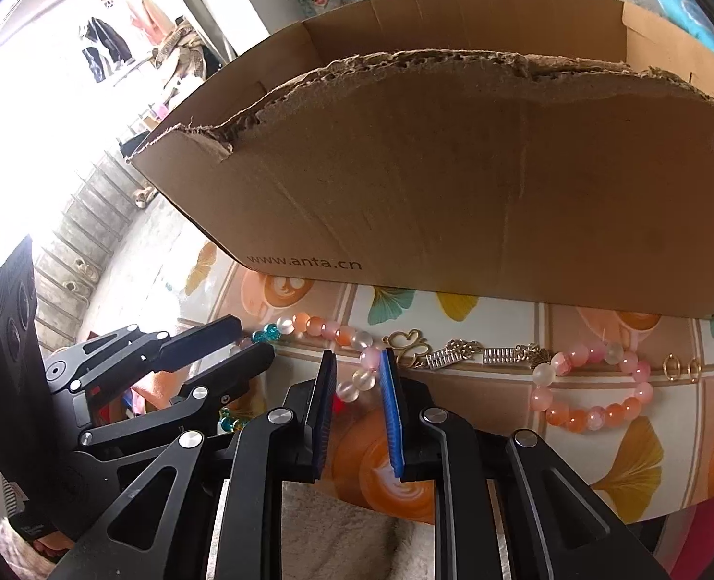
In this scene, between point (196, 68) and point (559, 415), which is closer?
point (559, 415)

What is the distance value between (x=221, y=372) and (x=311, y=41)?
271mm

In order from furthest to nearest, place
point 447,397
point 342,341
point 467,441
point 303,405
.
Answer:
1. point 342,341
2. point 447,397
3. point 303,405
4. point 467,441

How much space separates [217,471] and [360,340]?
0.354 ft

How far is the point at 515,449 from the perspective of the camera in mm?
61

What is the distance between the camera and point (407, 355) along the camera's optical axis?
149mm

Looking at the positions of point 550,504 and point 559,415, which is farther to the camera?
point 559,415

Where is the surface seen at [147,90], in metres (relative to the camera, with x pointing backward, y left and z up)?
(-1.545, 1.739, 1.644)

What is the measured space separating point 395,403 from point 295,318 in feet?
0.377

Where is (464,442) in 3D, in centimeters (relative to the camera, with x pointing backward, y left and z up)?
(-6.6, -2.8, -4.0)

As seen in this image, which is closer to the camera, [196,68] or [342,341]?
[342,341]

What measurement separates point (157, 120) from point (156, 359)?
1.693 meters

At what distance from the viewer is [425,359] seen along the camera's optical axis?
0.472ft

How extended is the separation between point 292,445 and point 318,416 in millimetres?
14

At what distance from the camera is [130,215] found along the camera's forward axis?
1781 mm

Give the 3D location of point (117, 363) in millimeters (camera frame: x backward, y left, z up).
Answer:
(-111, 122, -37)

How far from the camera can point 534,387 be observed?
4.53 inches

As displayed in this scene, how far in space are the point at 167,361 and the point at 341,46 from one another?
272 mm

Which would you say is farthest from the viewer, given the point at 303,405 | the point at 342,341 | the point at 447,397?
the point at 342,341

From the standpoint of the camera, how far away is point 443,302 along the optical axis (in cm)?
15.6

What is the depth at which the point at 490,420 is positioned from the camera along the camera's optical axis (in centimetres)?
11.6

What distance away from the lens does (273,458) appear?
0.206 feet

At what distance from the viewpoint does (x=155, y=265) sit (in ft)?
3.986
